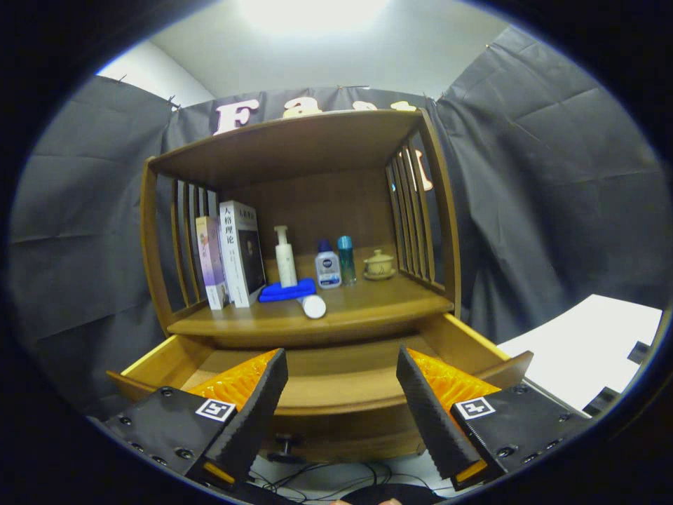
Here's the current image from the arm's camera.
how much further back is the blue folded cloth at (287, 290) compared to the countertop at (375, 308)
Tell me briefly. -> 5.1 in, approximately.
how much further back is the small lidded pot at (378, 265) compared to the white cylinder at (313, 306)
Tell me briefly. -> 8.8 in, approximately.
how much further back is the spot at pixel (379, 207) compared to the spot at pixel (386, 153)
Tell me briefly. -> 5.4 in, approximately.
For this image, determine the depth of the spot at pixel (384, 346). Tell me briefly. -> Close to 17.6 in.
